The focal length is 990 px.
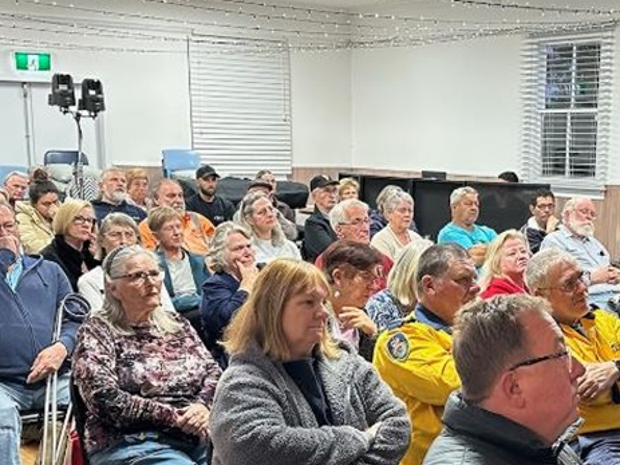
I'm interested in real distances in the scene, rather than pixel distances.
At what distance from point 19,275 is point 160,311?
43.5 inches

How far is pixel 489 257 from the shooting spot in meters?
4.02

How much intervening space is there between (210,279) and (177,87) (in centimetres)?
839

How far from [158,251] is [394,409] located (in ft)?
9.91

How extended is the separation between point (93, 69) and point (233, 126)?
180 centimetres

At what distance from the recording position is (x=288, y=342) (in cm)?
249

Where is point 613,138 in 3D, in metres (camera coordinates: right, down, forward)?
(3.13, -0.98, 10.05)

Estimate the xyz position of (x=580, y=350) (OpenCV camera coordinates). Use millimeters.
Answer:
(874, 378, 3106)

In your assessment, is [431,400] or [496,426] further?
[431,400]

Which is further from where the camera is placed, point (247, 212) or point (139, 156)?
point (139, 156)

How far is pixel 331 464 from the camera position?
233 cm

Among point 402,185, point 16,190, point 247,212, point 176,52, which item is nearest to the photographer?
point 247,212

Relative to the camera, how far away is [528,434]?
1.55 metres

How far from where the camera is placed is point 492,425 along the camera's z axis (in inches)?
60.6

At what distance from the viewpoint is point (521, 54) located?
11.1 meters

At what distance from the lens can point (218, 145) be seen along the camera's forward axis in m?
12.9

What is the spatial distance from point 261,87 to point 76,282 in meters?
8.34

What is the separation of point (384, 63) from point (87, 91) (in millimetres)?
4167

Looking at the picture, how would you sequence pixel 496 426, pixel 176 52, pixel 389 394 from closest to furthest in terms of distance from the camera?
pixel 496 426 < pixel 389 394 < pixel 176 52

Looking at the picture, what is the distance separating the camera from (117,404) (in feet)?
10.2

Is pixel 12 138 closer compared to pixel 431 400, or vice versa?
pixel 431 400

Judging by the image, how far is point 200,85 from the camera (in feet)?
42.1

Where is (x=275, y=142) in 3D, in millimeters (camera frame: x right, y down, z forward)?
(-416, -1143, 13360)
